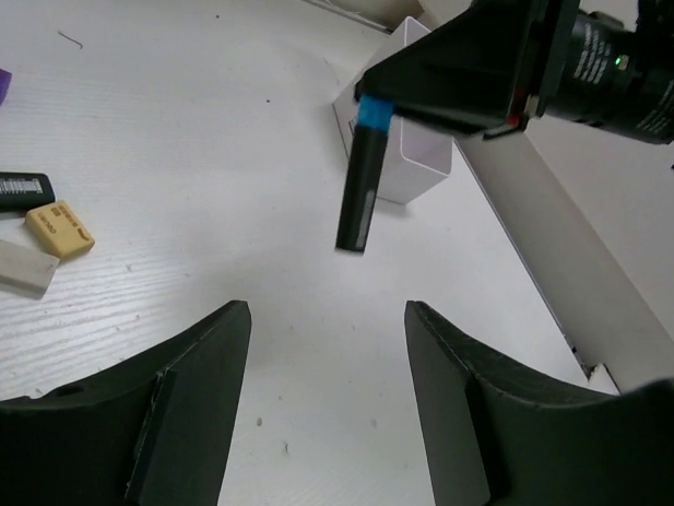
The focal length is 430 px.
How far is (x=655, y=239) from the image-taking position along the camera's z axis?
64.0 centimetres

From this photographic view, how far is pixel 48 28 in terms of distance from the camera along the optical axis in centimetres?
32.8

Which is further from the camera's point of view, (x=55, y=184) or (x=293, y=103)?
(x=293, y=103)

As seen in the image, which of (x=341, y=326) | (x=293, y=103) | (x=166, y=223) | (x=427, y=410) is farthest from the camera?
(x=293, y=103)

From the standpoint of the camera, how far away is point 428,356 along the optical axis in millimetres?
107

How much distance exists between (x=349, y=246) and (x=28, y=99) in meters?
0.24

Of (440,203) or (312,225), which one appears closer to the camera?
(312,225)

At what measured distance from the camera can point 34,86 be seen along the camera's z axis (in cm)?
29.9

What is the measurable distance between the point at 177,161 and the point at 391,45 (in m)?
0.28

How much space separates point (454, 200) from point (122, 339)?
51.9cm

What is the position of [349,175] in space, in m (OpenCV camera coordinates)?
(0.007, -0.045, 0.247)

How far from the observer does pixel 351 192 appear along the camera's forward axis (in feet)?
0.80

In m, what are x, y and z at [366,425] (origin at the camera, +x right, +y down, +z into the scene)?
(0.024, 0.143, 0.350)

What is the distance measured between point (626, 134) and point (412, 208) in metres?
0.30

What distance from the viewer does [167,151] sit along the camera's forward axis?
0.35 meters

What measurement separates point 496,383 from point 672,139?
0.904ft

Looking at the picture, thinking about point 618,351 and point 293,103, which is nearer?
point 293,103

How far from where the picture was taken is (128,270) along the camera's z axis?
0.28 metres

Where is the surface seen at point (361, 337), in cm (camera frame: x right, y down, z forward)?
(2.2, 7.8, 39.3)

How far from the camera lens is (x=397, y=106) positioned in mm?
257

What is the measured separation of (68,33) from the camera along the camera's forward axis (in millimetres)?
337

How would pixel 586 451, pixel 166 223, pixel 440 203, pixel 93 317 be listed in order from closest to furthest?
pixel 586 451
pixel 93 317
pixel 166 223
pixel 440 203
